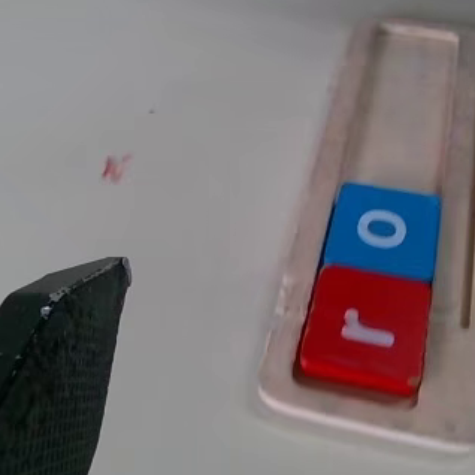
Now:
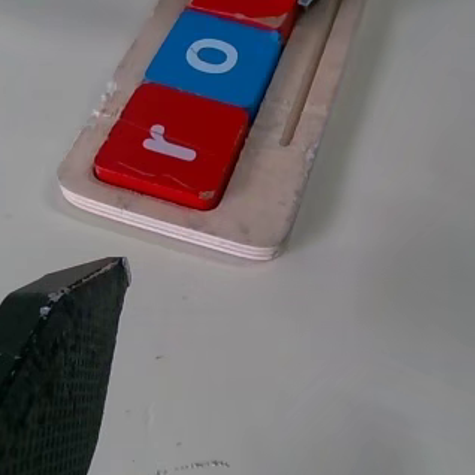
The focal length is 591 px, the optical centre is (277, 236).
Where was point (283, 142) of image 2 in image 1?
[463, 325]
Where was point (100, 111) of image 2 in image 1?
[283, 308]
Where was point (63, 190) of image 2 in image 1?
[266, 399]
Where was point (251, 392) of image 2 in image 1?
out of view
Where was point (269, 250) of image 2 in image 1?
out of view
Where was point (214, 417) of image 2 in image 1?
out of view
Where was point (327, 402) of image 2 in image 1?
out of view
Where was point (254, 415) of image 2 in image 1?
out of view
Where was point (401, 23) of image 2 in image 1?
out of view
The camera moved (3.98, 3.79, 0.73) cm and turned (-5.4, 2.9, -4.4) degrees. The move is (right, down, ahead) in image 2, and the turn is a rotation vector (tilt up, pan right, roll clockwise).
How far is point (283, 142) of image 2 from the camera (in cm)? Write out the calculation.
Same point in image 1: (463, 325)
Lens distortion: small
Without the rotation = (463, 325) rotated by (5.4, -2.9, 4.4) degrees = (424, 280)
Shift in x = 424 - 283 = 141 px
Pixels from centre = 424 - 277 = 147 px
Depth = (focal length · move right - pixels from centre · move ahead) / shift = (591 · 3.98 - 147 · 0.73) / 141 = (2352.18 - 107.31) / 141 = 2244.87 / 141 = 15.9 cm
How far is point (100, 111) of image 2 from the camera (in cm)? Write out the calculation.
Same point in image 1: (283, 308)
Lens distortion: small
Without the rotation = (283, 308) rotated by (5.4, -2.9, 4.4) degrees = (250, 251)
Shift in x = 250 - 100 = 150 px
Pixels from centre = 250 - 277 = -27 px
Depth = (focal length · move right - pixels from centre · move ahead) / shift = (591 · 3.98 - (-27) · 0.73) / 150 = (2352.18 - (-19.71)) / 150 = 2371.89 / 150 = 15.8 cm
